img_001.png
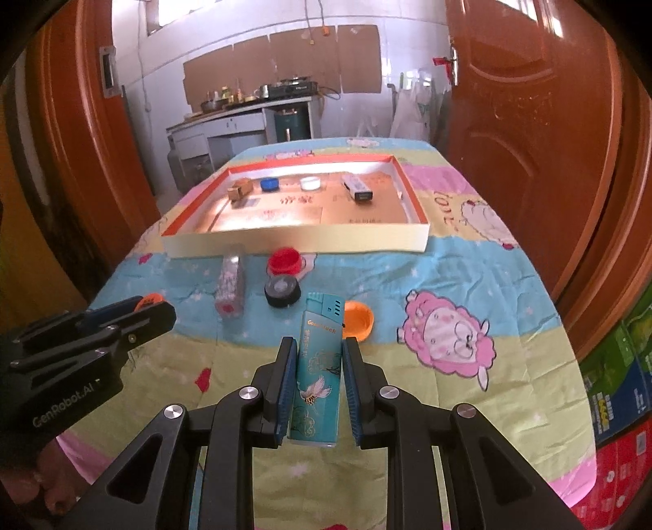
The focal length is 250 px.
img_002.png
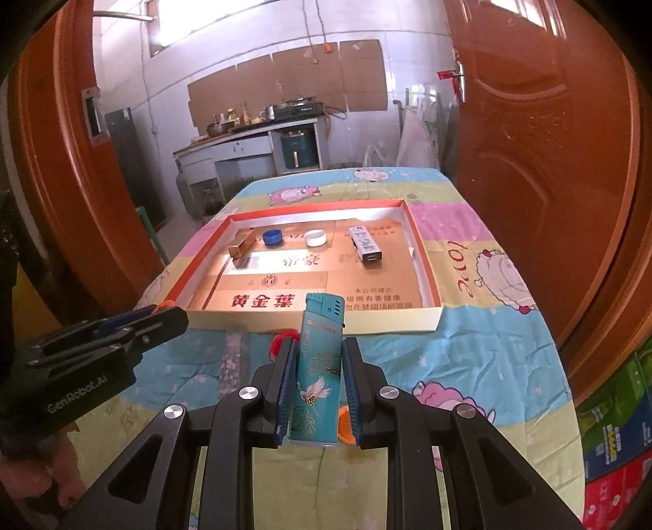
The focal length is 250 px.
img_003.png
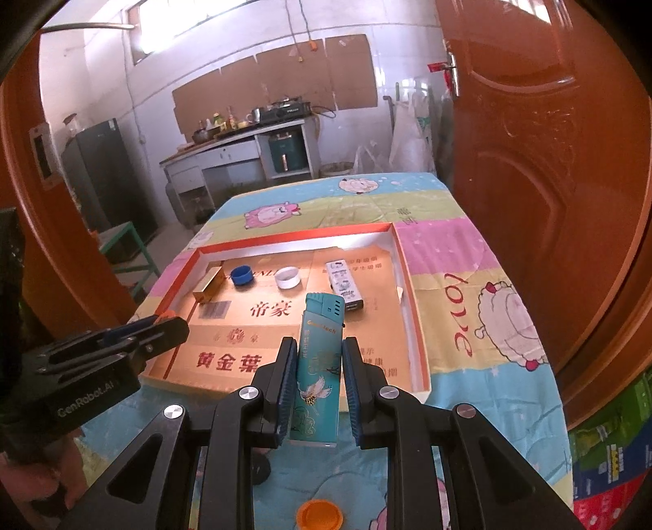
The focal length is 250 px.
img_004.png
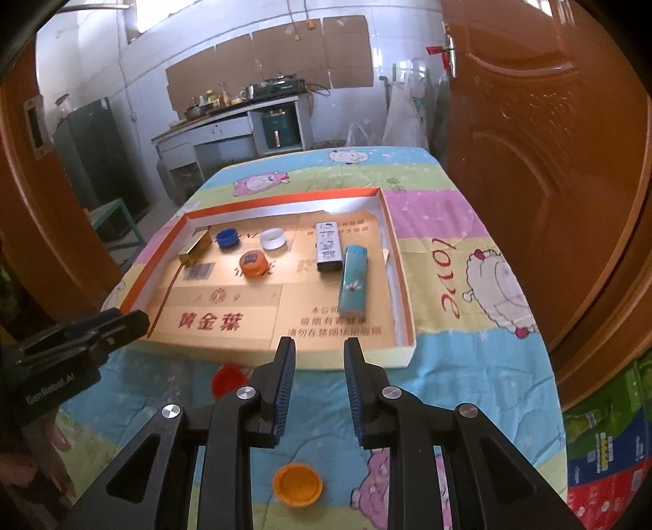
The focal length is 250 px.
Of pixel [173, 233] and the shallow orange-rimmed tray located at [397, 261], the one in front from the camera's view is the shallow orange-rimmed tray located at [397, 261].
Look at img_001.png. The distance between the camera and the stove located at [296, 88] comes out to 1.3 m.
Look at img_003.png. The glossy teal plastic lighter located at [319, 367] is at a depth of 0.1 m.
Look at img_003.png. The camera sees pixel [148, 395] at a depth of 0.2 m.
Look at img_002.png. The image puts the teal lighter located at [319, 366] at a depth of 0.1 m.
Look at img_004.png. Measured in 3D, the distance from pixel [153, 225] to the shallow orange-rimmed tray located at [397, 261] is 2.5 m.
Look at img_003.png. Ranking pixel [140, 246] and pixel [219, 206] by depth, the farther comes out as pixel [219, 206].
